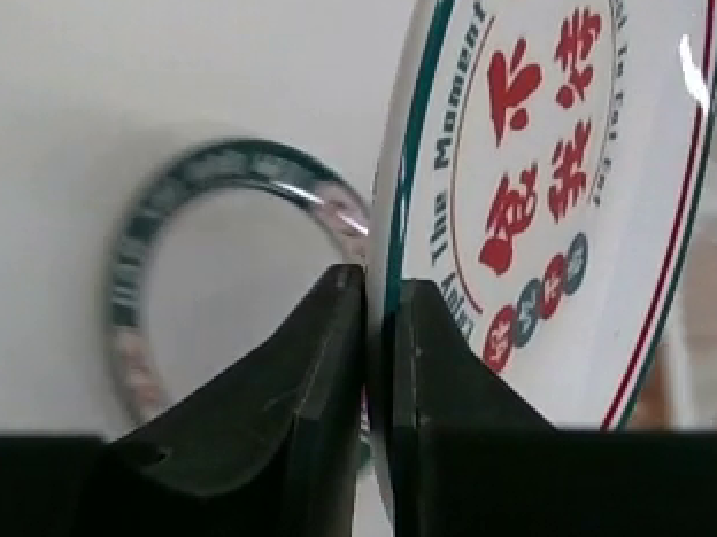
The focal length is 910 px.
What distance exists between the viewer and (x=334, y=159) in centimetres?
57.8

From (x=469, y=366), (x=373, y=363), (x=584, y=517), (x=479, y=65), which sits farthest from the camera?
(x=479, y=65)

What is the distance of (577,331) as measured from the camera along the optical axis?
0.760 feet

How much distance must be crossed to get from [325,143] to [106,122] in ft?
0.491

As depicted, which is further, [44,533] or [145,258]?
[145,258]

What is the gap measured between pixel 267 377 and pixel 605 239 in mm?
152

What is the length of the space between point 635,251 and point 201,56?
0.348 m

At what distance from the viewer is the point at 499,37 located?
0.160m

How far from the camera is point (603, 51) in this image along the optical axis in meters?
0.197

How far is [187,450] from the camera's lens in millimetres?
78

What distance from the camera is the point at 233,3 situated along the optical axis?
54.6 cm

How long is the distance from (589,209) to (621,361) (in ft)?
0.160

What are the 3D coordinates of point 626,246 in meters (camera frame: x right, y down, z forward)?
(0.071, -0.006, 0.236)

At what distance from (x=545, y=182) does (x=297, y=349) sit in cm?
10.5

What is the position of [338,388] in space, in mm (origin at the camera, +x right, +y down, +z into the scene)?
(-2, 13, 100)

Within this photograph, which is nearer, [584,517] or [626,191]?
[584,517]

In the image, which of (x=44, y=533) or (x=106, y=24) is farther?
(x=106, y=24)

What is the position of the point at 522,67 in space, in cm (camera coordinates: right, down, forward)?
(3.2, -3.9, 17.2)

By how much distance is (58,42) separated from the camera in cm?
46.1

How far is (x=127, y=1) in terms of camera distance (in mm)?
494

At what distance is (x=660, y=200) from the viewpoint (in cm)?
23.8

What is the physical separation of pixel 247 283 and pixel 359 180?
0.121m

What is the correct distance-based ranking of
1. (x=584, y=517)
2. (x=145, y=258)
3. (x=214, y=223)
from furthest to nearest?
1. (x=214, y=223)
2. (x=145, y=258)
3. (x=584, y=517)
